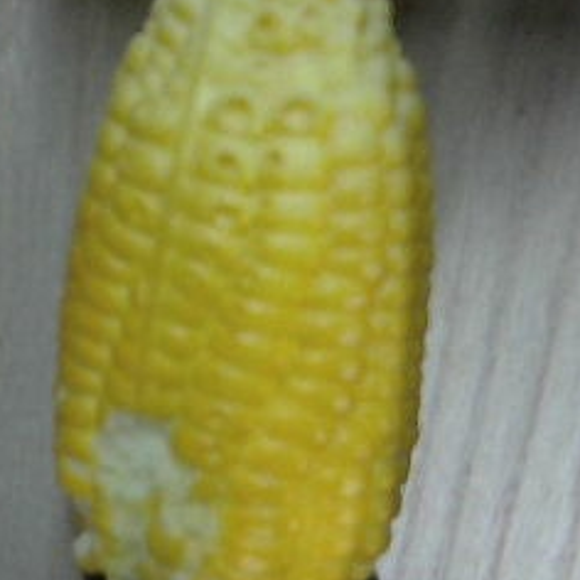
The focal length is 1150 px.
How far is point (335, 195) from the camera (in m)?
0.11
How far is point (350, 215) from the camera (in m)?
0.12
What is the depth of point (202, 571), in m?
0.12
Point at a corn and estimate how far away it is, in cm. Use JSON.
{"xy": [242, 325], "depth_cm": 11.6}
